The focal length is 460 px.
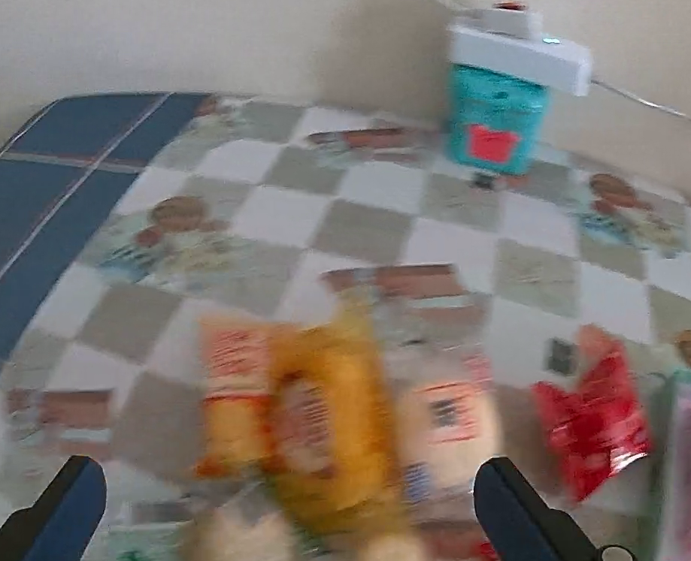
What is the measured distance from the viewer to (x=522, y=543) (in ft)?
0.263

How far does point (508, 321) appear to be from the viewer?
0.295 m

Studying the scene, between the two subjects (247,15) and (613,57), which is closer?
(613,57)

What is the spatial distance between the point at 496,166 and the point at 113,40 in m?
0.465

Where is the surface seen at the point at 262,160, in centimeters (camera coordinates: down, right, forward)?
(-11.0, -7.3, 40.7)

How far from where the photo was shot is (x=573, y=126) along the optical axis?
40.4cm

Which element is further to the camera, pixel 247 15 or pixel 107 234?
pixel 247 15

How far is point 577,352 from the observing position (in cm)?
28.0

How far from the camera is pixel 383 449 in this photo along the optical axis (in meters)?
0.197

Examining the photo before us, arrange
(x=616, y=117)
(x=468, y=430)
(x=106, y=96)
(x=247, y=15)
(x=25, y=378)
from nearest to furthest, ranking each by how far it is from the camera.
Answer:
(x=468, y=430) → (x=25, y=378) → (x=616, y=117) → (x=247, y=15) → (x=106, y=96)

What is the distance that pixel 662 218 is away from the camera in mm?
367

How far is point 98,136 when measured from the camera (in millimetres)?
460

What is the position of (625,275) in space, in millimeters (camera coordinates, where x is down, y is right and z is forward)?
(-10, 226, 324)

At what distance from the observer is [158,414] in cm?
25.4

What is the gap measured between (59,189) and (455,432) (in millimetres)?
427

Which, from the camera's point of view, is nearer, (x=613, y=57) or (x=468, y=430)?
(x=468, y=430)

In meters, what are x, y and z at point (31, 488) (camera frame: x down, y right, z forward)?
(0.126, -0.193, 0.216)

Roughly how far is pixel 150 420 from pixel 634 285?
0.366 metres

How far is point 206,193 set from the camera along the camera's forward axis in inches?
14.92

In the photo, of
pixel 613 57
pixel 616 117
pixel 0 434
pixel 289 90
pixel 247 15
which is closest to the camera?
pixel 0 434

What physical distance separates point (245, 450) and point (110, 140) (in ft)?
1.313

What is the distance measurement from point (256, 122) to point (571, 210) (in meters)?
0.310
